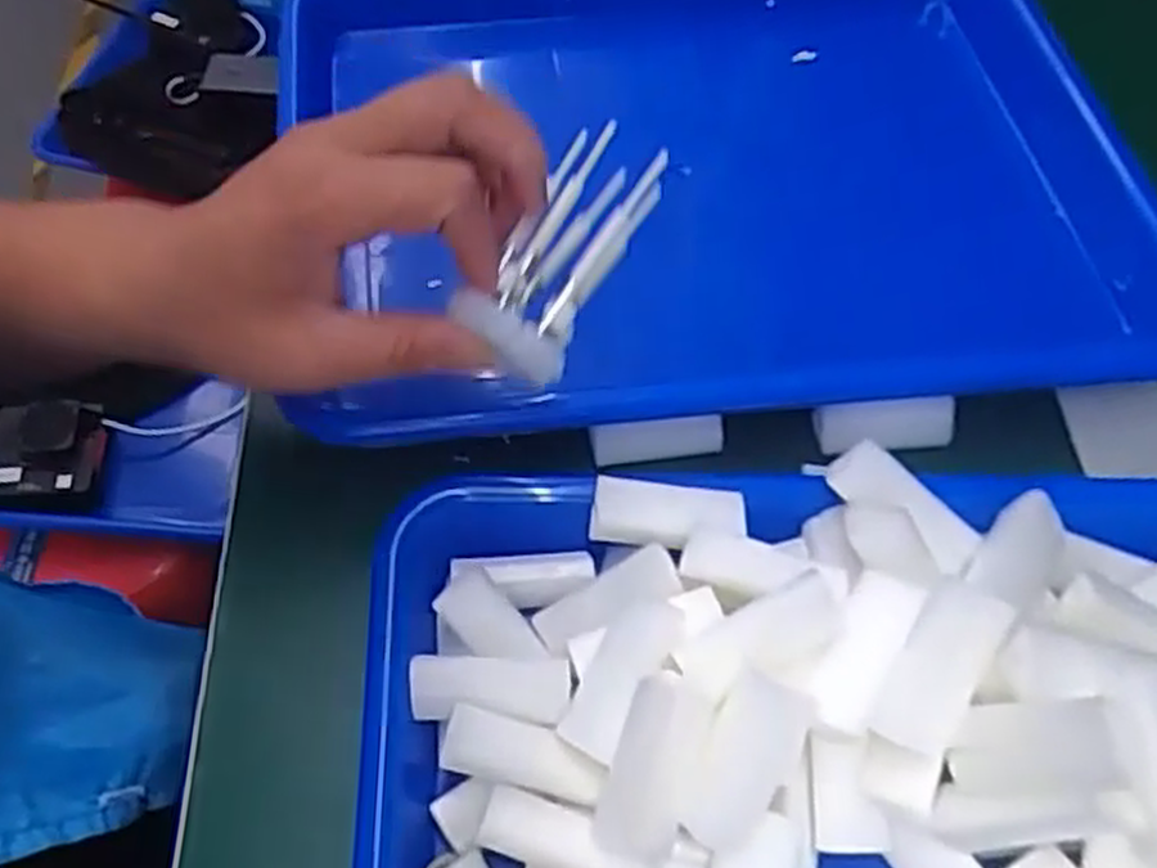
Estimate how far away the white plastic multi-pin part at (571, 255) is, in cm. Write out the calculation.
Edge pixels: (616, 128), (477, 377)
Real span ≈ 8.4 cm
Span in pixels = √((616 − 477)² + (377 − 128)²) = 285 px
Focal length ≈ 1010 px
Distance = focal length × real span / span in pixels = 1010 × 8.4 / 285 = 29.8 cm
